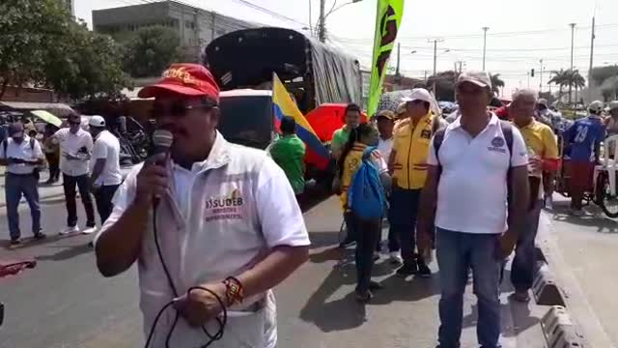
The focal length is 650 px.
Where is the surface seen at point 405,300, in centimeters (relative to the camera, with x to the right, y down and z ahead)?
(89, 116, 598)

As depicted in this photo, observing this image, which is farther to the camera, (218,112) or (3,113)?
(3,113)

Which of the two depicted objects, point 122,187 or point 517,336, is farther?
point 517,336

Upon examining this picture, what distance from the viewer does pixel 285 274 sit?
6.57 ft

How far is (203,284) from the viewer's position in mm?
1979

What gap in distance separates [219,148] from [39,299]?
4.80 metres

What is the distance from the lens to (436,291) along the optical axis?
6.23 m

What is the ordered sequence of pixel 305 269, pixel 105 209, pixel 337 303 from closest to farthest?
pixel 337 303
pixel 305 269
pixel 105 209

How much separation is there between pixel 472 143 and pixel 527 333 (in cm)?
189

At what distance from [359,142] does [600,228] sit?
5084mm

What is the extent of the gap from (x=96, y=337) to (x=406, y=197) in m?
3.20

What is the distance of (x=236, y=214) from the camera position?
202cm

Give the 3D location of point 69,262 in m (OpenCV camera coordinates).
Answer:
(-2.85, 1.05, 7.68)

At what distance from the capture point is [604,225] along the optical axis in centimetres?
990

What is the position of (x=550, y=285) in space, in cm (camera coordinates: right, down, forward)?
(216, 100, 579)

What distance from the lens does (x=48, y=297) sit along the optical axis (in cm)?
621

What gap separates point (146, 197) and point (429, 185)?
2.73m

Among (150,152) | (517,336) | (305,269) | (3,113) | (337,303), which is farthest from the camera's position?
(3,113)

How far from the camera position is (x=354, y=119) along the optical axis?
7.75 m

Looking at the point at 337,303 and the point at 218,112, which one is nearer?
the point at 218,112

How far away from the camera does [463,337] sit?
4.92 metres

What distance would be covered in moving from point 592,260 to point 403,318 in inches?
132

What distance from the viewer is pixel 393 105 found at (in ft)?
57.4
